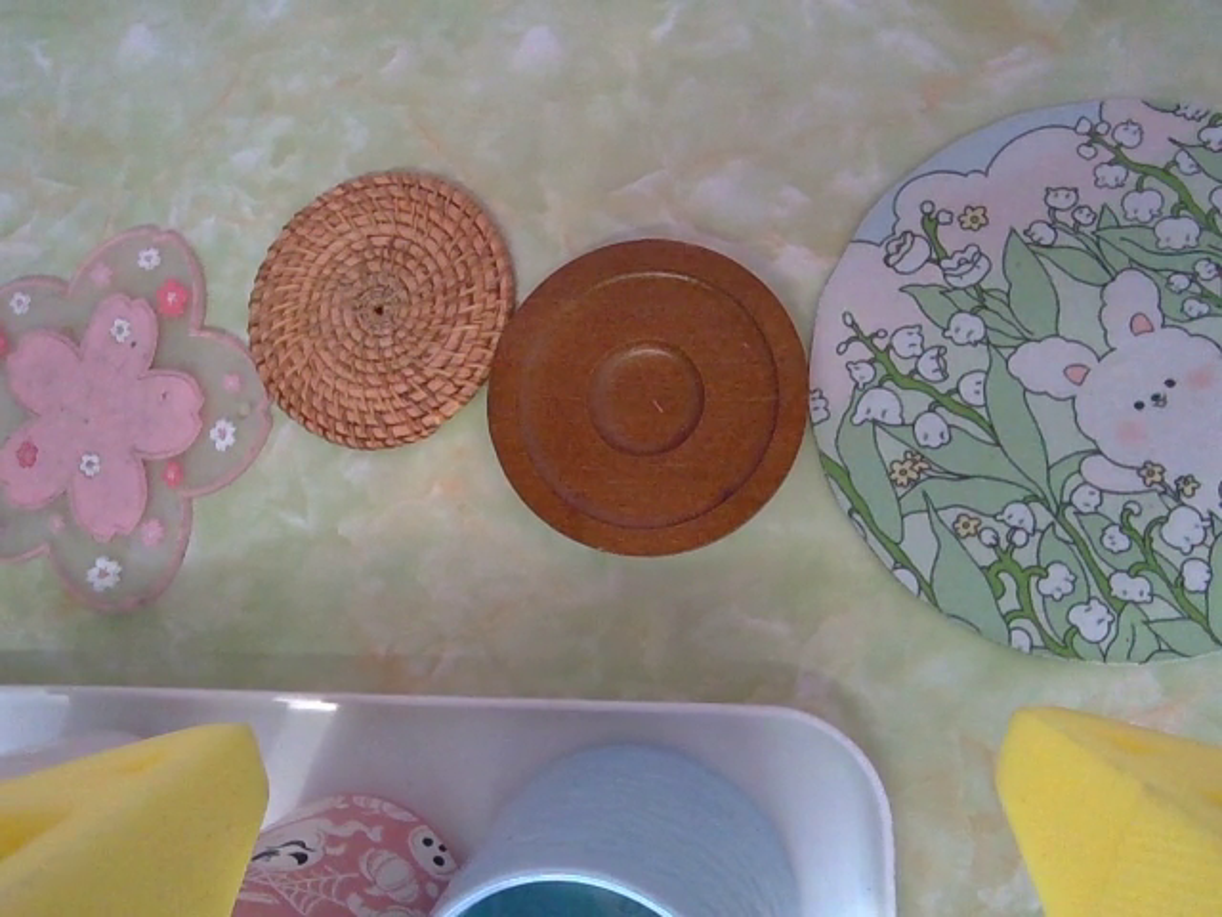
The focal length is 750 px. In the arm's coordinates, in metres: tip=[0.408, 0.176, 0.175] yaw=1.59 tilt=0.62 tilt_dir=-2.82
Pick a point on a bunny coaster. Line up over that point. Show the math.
Bunny coaster: at (1032, 381)
Going straight down, the gripper lands at: (728, 640)
Error right in the picture ≈ 0.101 m
Error up in the picture ≈ 0.080 m
Picture right, in the arm's axes = (cos(yaw), sin(yaw)) = (cos(1.59), sin(1.59)) = (-0.019, 1.000)
Picture up, in the arm's axes = (-sin(yaw), cos(yaw)) = (-1.000, -0.019)
Move = error right × picture right + error up × picture up = 0.101 × (-0.019, 1.000) + 0.080 × (-1.000, -0.019) = (-0.082, 0.099) m
Target = tip + move = (0.408, 0.176) + (-0.082, 0.099) = (0.326, 0.275) m
Length of the move = √((-0.082)² + 0.099²) = 0.129 m
Already lined up (within 0.02 m)? 0.129 ≥ 0.02, so no
